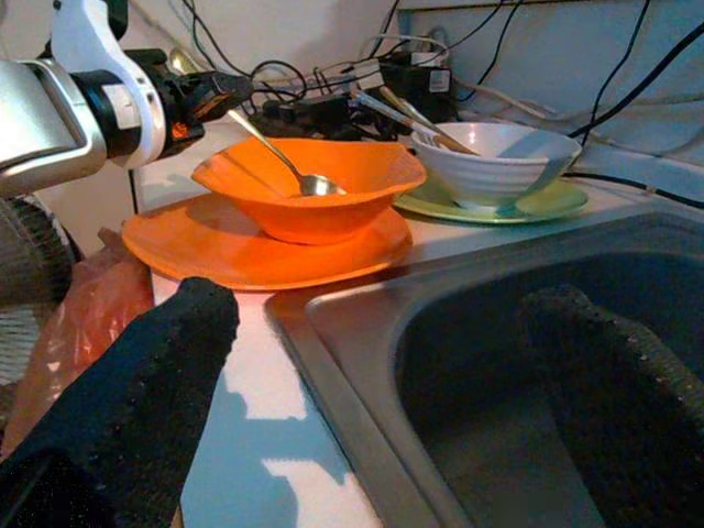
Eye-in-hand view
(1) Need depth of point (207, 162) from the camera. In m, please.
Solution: approximately 0.362 m
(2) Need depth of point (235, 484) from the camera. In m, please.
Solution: approximately 0.176 m
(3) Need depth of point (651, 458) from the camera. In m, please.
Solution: approximately 0.066 m
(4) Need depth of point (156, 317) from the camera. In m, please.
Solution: approximately 0.077 m
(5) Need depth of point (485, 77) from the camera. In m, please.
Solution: approximately 0.704 m
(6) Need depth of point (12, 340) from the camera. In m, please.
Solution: approximately 0.482 m
